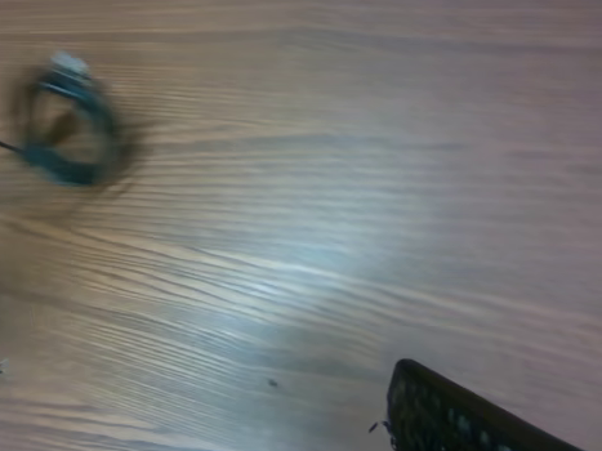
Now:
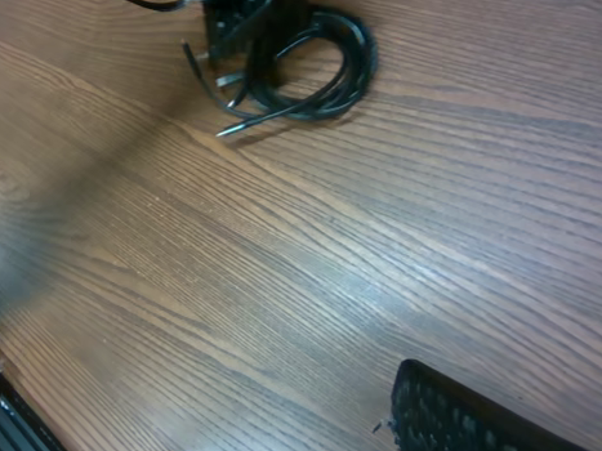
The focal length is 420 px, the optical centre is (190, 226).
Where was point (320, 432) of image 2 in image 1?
out of view
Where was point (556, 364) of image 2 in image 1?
[372, 328]
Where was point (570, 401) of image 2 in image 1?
[390, 354]
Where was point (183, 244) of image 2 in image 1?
[45, 333]
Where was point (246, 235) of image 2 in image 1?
[101, 305]
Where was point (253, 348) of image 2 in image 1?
[140, 411]
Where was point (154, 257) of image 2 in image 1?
[20, 356]
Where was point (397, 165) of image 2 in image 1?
[207, 202]
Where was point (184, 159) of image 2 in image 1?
[22, 250]
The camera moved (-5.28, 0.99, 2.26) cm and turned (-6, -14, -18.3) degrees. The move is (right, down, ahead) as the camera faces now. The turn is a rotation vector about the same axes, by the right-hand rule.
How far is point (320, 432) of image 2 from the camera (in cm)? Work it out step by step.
Same point in image 1: out of view, so can't triangulate
Depth by eye ~ 34.0 cm
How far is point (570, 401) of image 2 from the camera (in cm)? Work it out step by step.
Same point in image 1: (390, 354)
Lens distortion: small
Corrected for the turn = (390, 354) rotated by (6, 14, 18.3) degrees = (470, 402)
Parallax in x = 470 - 570 = -100 px
Pixels from centre = 470 - 190 = 280 px
Depth = (focal length * move right - pixels from centre * move ahead) / parallax = (420 * (-5.28) - 280 * 2.26) / (-100) = (-2217.6 - 632.8) / (-100) = -2850.4 / (-100) = 28.5 cm
